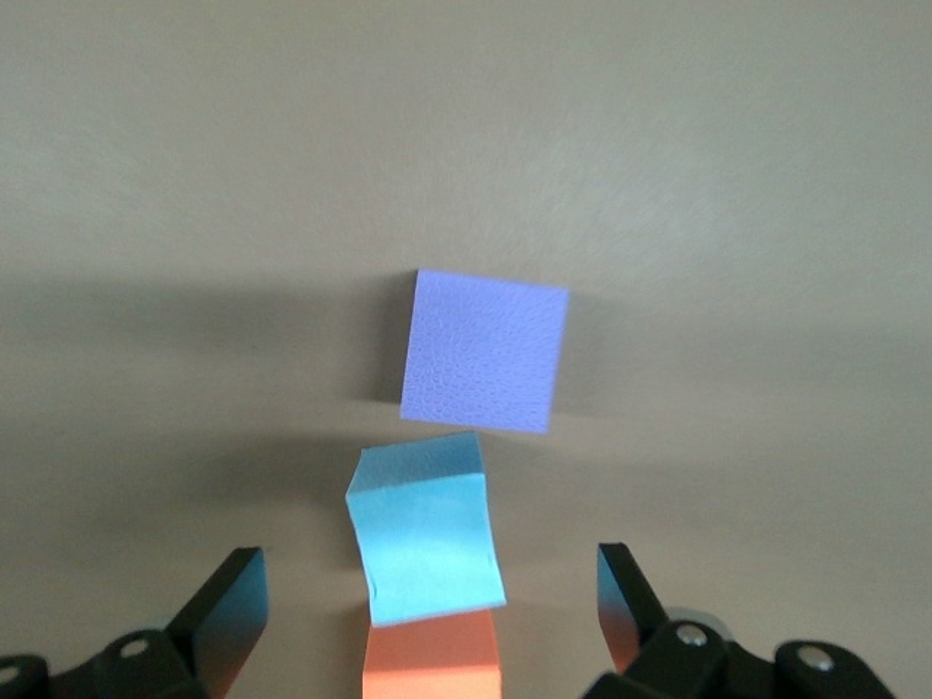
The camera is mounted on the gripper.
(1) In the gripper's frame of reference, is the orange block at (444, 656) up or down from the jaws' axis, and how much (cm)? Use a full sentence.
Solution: The up/down move of the end effector in its own frame that lines it up with the orange block at (444, 656) is 9 centimeters down.
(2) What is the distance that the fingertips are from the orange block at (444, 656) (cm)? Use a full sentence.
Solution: Measured at the fingertips, my distance to the orange block at (444, 656) is 13 centimeters.
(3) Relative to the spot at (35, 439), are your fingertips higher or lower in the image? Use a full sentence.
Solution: In the image, the fingertips appear lower than the spot at (35, 439).
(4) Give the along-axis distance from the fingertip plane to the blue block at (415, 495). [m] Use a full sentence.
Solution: Only counting the approach direction, the blue block at (415, 495) is forward of the fingertip plane by 0.05 meters.
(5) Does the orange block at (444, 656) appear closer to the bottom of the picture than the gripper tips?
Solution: Yes.
